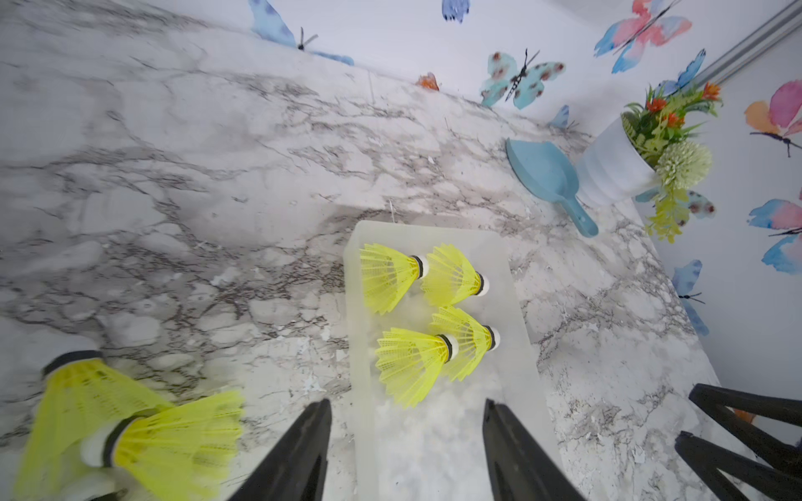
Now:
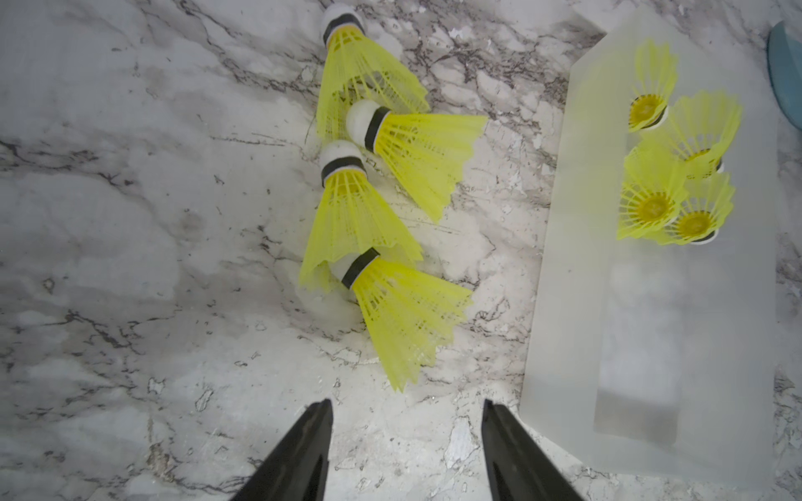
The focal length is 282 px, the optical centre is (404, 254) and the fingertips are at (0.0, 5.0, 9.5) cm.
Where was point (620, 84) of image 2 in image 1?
[361, 287]
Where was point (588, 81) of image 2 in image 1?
[351, 272]
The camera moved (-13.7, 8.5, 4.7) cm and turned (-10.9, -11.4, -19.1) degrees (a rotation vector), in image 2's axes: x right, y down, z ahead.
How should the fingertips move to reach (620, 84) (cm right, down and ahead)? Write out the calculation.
In image 1: (361, 287)
Lens distortion: small
Corrected for the turn = (361, 287) rotated by (10.9, 11.4, 19.1) degrees = (417, 227)
Shift in x = 417 - 620 = -203 px
Pixels from centre = 417 - 404 = 13 px
Depth = (focal length × move right - pixels from centre × move ahead) / shift = (282 × (-13.7) - 13 × 4.7) / (-203) = (-3863.4 - 61.1) / (-203) = -3924.5 / (-203) = 19.3 cm
Right of the camera ≈ 14.8 cm
Down from the camera ≈ -11.0 cm
Offset = (right, down, depth) - fingertips = (14.8, -11.0, 19.3) - (0.0, 5.0, 9.5) = (14.8, -16.0, 9.8) cm
Is that point where the fingertips would close? no
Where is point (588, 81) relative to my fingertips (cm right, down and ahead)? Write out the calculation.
In image 1: (351, 272)
Lens distortion: small
Corrected for the turn = (351, 272) rotated by (10.9, 11.4, 19.1) degrees = (413, 210)
Shift in x = 413 - 588 = -175 px
Pixels from centre = 413 - 404 = 9 px
Depth = (focal length × move right - pixels from centre × move ahead) / shift = (282 × (-13.7) - 9 × 4.7) / (-175) = (-3863.4 - 42.3) / (-175) = -3905.7 / (-175) = 22.3 cm
Right of the camera ≈ 14.5 cm
Down from the camera ≈ -12.9 cm
Offset = (right, down, depth) - fingertips = (14.5, -12.9, 22.3) - (0.0, 5.0, 9.5) = (14.5, -17.9, 12.8) cm
Is that point where the fingertips would close? no
